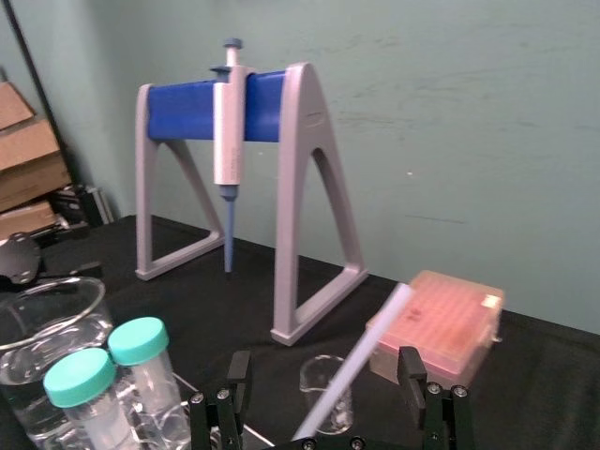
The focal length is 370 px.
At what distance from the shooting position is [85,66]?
1315 millimetres

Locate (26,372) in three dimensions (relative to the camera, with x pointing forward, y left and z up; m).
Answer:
(0.260, 0.197, -0.101)

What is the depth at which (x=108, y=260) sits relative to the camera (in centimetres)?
65.0

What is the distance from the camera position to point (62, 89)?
1.509m

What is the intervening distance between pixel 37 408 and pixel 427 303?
331 millimetres

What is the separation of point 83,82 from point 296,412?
4.970ft

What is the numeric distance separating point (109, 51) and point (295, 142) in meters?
1.159

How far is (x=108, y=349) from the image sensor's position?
0.984 ft

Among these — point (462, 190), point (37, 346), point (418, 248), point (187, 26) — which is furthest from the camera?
point (187, 26)

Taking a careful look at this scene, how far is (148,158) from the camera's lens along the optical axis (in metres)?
0.523

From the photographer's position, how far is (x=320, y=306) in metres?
0.426

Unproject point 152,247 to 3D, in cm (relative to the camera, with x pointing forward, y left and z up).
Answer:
(68.4, 28.1, -3.0)

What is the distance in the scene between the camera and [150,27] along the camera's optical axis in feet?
3.329

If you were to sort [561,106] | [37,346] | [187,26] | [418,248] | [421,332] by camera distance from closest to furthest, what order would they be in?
[37,346] < [421,332] < [561,106] < [418,248] < [187,26]

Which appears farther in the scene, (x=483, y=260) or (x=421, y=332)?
(x=483, y=260)

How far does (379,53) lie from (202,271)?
1.590 ft

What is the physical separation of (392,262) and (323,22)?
50.4 centimetres

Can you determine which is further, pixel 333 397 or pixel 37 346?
pixel 37 346

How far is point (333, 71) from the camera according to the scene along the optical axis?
722mm

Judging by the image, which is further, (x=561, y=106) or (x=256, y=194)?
(x=256, y=194)

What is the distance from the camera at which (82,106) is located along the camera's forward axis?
1.451 meters

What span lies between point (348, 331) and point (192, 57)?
858 mm

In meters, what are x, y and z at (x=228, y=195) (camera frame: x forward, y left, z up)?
(0.392, 0.080, 0.038)
